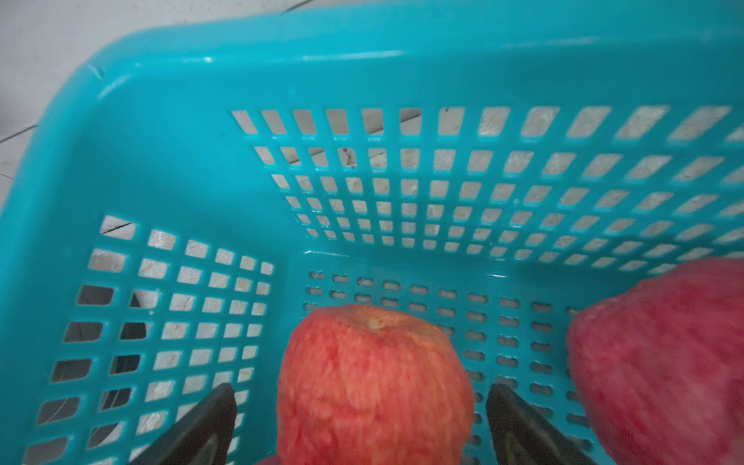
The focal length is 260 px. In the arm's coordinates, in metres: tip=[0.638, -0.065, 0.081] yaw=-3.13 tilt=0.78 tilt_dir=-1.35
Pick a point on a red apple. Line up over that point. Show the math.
Red apple: pixel (374, 383)
Going straight down, the gripper lands at: (363, 391)
Gap right in the image ≈ 0.008 m
Gap up in the image ≈ 0.007 m
Image right, in the arm's axes = (cos(yaw), sin(yaw)) = (cos(-3.13), sin(-3.13)) = (-1.000, -0.012)
Image up, in the arm's axes = (-sin(yaw), cos(yaw)) = (0.012, -1.000)
Move = gap right · image right + gap up · image up = 0.008 · (-1.000, -0.012) + 0.007 · (0.012, -1.000) = (-0.008, -0.007) m
Target = tip + move = (0.638, -0.065) + (-0.008, -0.007) = (0.630, -0.072) m
Distance to move = √((-0.008)² + (-0.007)²) = 0.011 m
Lined up before moving (within 0.02 m)? 0.011 < 0.02, so yes
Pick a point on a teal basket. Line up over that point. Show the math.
Teal basket: pixel (181, 140)
Going straight down, the gripper lands at: (363, 391)
Gap right in the image ≈ -0.056 m
Gap up in the image ≈ 0.079 m
Image right, in the arm's axes = (cos(yaw), sin(yaw)) = (cos(-3.13), sin(-3.13)) = (-1.000, -0.012)
Image up, in the arm's axes = (-sin(yaw), cos(yaw)) = (0.012, -1.000)
Move = gap right · image right + gap up · image up = -0.056 · (-1.000, -0.012) + 0.079 · (0.012, -1.000) = (0.057, -0.078) m
Target = tip + move = (0.638, -0.065) + (0.057, -0.078) = (0.695, -0.143) m
Distance to move = √(0.057² + (-0.078)²) = 0.097 m
Lined up before moving (within 0.02 m)? 0.097 ≥ 0.02, so no
